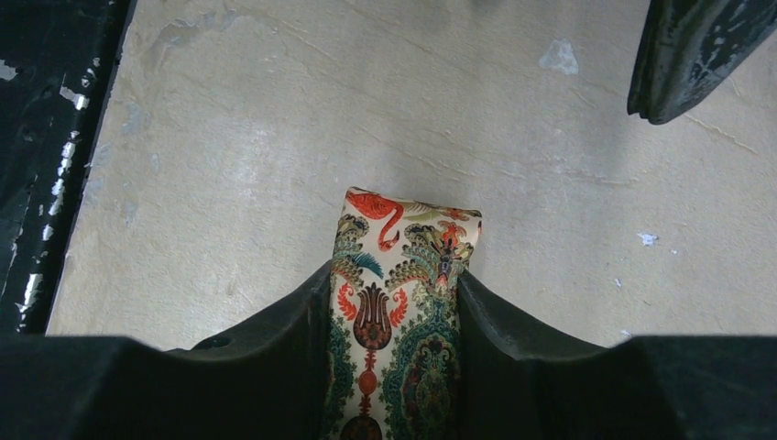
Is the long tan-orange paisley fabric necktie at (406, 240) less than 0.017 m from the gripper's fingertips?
No.
